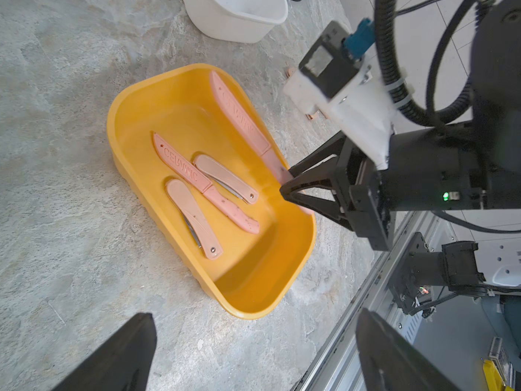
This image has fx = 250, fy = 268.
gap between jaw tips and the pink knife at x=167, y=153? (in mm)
229
